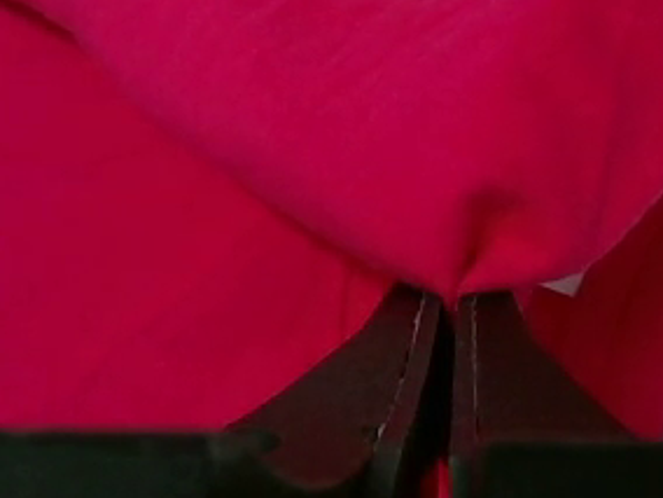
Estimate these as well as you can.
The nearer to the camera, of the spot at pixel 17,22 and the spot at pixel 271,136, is the spot at pixel 271,136.
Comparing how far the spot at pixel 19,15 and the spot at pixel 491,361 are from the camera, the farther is the spot at pixel 19,15.
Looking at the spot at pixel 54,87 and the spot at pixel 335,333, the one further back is the spot at pixel 54,87.
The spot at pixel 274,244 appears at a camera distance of 9.2 in.
